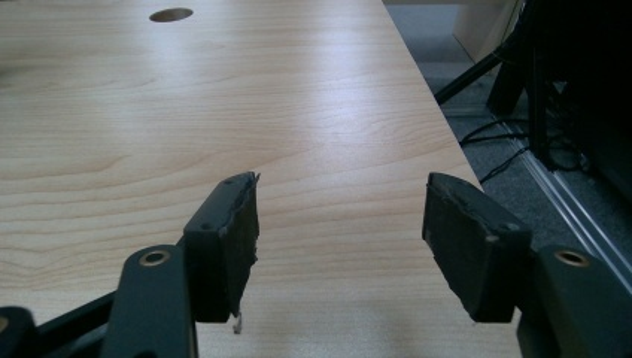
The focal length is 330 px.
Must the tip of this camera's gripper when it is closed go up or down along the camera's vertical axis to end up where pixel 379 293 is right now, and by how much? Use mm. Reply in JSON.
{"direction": "down", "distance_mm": 38}

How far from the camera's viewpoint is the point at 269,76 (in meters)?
0.259

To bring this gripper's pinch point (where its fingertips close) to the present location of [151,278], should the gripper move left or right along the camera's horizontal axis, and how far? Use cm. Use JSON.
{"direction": "left", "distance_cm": 4.0}

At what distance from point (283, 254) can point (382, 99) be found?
0.141 meters

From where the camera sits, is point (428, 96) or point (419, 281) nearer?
point (419, 281)

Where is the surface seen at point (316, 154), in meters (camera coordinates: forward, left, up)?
(0.189, -0.001, 0.014)

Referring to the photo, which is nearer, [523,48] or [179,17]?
[179,17]

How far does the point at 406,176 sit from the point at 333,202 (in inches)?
1.70

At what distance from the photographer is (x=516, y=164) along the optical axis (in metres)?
1.139

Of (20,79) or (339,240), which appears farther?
(20,79)

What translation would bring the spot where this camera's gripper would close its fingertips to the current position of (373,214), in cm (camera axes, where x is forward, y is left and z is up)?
(4.3, -1.9, -1.0)

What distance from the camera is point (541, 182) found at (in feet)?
3.526

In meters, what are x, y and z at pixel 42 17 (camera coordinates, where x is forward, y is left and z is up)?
(0.386, 0.327, 0.193)

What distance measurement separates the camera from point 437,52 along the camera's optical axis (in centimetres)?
176.6

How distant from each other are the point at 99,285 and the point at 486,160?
4.033 feet

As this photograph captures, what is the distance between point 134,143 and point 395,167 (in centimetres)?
15.8

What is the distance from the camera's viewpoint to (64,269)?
13.8 cm

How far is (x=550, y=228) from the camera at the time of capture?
94.7 centimetres

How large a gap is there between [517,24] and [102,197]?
4.335 feet

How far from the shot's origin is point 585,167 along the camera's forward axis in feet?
3.625

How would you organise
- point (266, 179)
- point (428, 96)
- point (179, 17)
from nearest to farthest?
point (266, 179) → point (428, 96) → point (179, 17)

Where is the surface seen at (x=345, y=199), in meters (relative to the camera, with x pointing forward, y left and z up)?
(0.163, -0.015, -0.010)

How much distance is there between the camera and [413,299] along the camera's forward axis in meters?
0.125

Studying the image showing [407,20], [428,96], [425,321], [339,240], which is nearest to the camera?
[425,321]

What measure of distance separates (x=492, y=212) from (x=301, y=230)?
9.2 cm

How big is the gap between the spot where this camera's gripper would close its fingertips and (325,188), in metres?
0.057

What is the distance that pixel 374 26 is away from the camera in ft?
1.094
